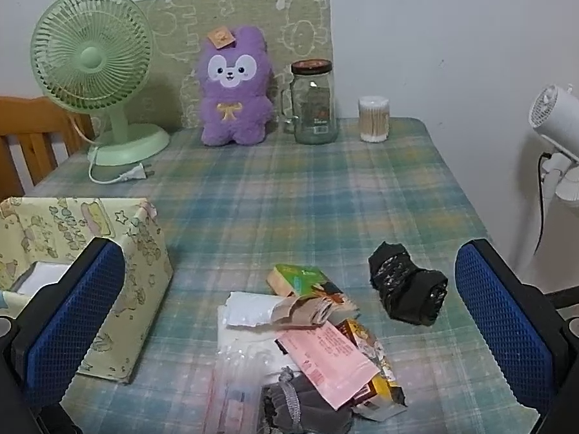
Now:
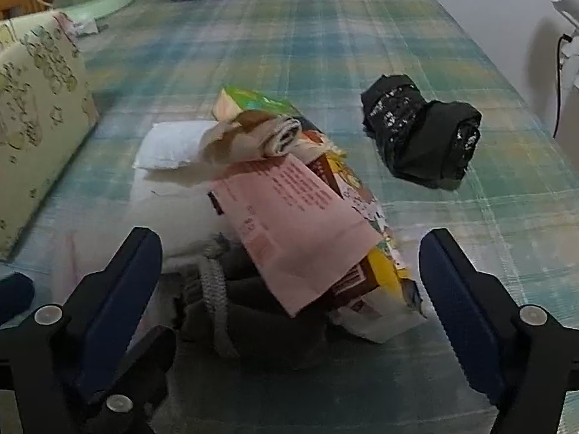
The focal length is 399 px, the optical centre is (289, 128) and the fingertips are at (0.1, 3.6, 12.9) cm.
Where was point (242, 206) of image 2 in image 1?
[301, 353]
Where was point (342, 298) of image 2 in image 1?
[359, 400]
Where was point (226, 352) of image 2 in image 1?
[298, 431]
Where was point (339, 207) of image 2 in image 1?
[356, 354]
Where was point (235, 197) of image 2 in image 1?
[295, 346]
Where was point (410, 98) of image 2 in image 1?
[403, 264]
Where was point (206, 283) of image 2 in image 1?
[287, 396]
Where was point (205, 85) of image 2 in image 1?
[250, 244]
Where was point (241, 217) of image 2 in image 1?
[302, 359]
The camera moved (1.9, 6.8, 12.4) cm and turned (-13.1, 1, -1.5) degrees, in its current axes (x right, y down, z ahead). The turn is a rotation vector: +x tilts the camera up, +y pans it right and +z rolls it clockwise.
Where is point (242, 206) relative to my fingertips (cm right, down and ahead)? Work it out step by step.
Match in image 1: (301, 353)
Lens distortion: large, but it mostly cancels out here
Corrected for the turn = (301, 353) rotated by (13.1, -1, 1.5) degrees = (289, 245)
Disparity in x = 289 - 242 = 47 px
Pixels from centre = 289 - 289 = 0 px
Depth = (focal length * move right - pixels from centre * move ahead) / disparity = (399 * 1.9 - 0 * 12.4) / 47 = (758.1 - 0) / 47 = 758.1 / 47 = 16.1 cm
Right of the camera = (x - centre x) * depth / focal length = (242 - 289) * 16.1 / 399 = -1.9 cm
Down from the camera = (y - centre y) * depth / focal length = (206 - 128) * 16.1 / 399 = 3.1 cm
Offset = (right, down, depth) - fingertips = (-1.9, 3.1, 16.1) - (0.1, 3.6, 12.9) = (-2.0, -0.5, 3.2) cm
Between the fingers? no
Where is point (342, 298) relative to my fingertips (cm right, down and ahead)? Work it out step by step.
Match in image 1: (359, 400)
Lens distortion: too large to triangulate
Estimated depth ≈ 12.1 cm
Right of the camera ≈ 1.7 cm
Down from the camera ≈ 5.5 cm
Offset = (right, down, depth) - fingertips = (1.7, 5.5, 12.1) - (0.1, 3.6, 12.9) = (1.6, 1.9, -0.8) cm
Between the fingers? maybe
